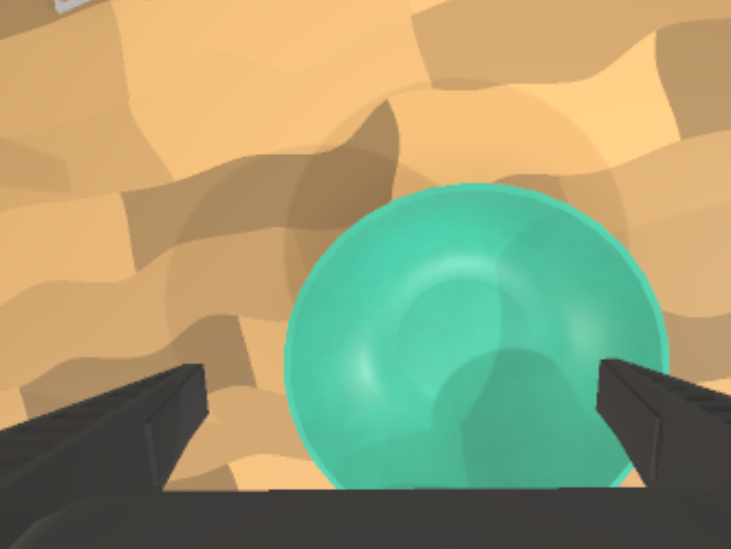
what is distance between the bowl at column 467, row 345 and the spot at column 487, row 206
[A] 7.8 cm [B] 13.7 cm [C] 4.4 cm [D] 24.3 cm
[A] 7.8 cm
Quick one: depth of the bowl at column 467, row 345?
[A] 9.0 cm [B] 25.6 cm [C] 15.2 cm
[B] 25.6 cm
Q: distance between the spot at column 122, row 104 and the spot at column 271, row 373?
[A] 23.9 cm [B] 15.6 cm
[B] 15.6 cm
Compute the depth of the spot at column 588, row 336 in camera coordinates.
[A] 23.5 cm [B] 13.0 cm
[A] 23.5 cm
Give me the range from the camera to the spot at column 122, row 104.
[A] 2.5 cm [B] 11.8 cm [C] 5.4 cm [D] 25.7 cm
[D] 25.7 cm
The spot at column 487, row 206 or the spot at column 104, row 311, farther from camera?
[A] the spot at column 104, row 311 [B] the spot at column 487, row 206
[A] the spot at column 104, row 311
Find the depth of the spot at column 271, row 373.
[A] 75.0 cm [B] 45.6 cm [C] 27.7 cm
[C] 27.7 cm
